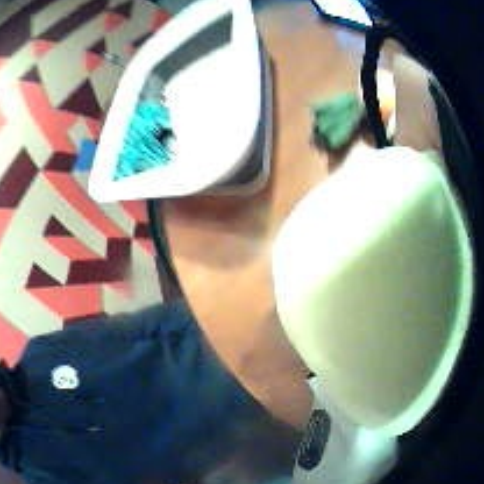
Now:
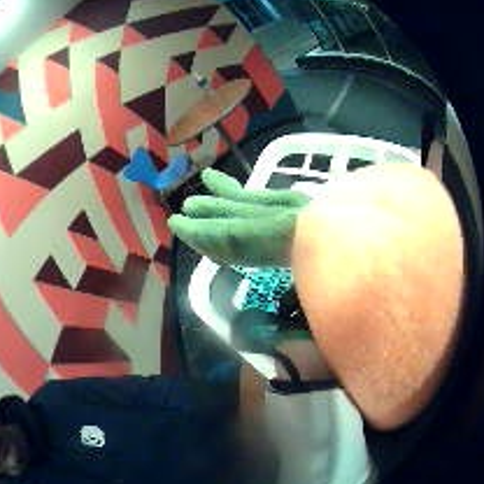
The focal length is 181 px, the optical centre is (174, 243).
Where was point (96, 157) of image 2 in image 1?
[47, 164]
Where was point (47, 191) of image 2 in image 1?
[14, 211]
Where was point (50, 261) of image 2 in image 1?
[35, 268]
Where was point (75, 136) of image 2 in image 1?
[22, 153]
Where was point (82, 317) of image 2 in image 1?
[79, 306]
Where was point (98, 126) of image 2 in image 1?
[40, 137]
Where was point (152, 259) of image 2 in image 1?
[133, 237]
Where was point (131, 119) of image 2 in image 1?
[68, 118]
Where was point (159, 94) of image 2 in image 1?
[85, 85]
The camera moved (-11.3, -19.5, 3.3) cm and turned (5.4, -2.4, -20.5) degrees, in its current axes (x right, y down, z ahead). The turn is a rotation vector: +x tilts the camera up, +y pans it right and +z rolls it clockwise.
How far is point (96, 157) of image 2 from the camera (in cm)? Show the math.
In image 1: (47, 164)
Lens distortion: too large to triangulate
Depth ≈ 166.8 cm
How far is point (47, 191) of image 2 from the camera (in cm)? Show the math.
In image 1: (14, 211)
Lens distortion: too large to triangulate
Depth ≈ 125.1 cm
